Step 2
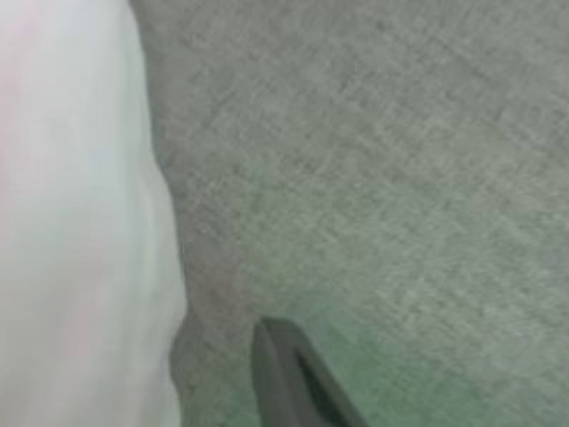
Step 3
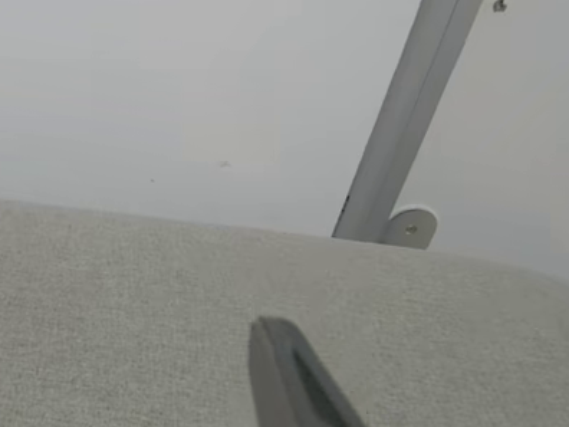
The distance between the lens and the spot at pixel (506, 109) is 59.2 cm.
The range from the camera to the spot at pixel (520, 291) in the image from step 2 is 12.9 cm.
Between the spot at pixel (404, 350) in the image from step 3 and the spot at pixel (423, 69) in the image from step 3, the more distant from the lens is the spot at pixel (423, 69) in the image from step 3.
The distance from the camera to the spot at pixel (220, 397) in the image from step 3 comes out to 28.4 cm.
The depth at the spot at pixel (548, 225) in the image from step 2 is 13.4 cm.
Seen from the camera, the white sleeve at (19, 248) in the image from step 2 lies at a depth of 9.1 cm.
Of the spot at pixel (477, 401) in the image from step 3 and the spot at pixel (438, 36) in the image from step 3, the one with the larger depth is the spot at pixel (438, 36) in the image from step 3.
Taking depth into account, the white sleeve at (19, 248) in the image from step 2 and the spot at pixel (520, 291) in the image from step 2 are 8.2 cm apart.
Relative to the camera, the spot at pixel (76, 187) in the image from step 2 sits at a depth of 9.5 cm.
